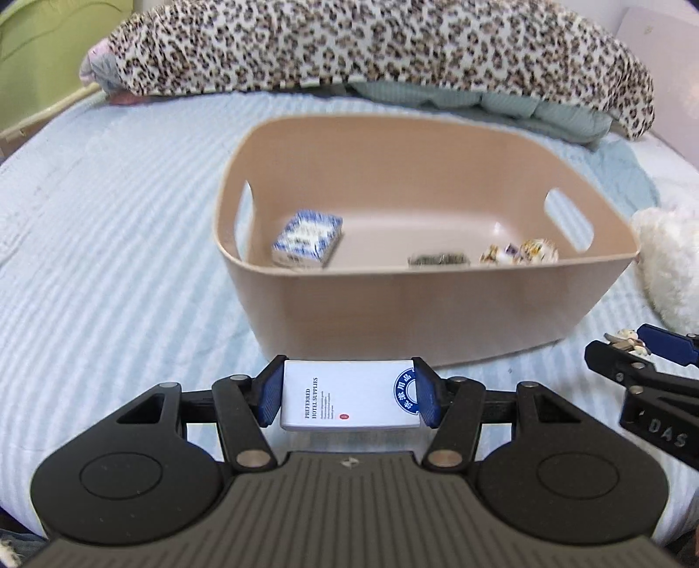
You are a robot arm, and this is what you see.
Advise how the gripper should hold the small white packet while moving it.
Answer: Grip it gently but firmly by its two ends so it doesn't get crushed or slip.
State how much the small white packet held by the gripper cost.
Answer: I can't tell the packet's price from the photo.
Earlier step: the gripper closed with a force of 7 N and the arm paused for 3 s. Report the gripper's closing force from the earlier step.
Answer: The gripper closed with a force of 7 N.
Which of these is closer to the viewer: the blue-and-white patterned box @ 308,238 or pixel 348,428?
Answer: Pixel 348,428.
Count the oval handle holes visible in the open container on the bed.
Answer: Two handle holes.
